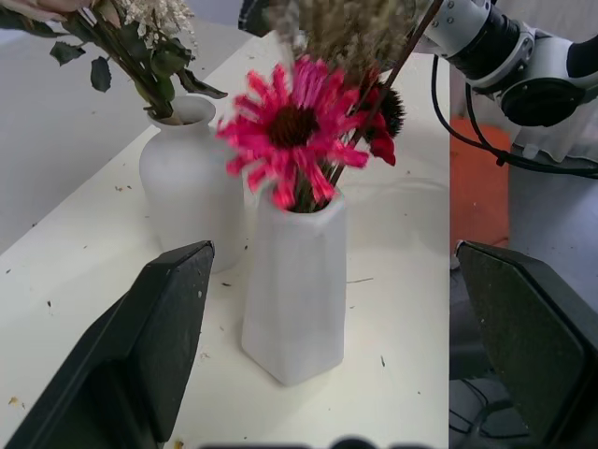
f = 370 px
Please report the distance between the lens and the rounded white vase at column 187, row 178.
Around 9.7 inches.
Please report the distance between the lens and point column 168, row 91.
Around 8.7 inches.
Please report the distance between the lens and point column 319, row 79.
Around 5.5 inches.
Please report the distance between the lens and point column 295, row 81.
Around 5.7 inches.
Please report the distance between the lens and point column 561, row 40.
Around 12.6 inches.
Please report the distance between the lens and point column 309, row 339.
Around 8.4 inches.
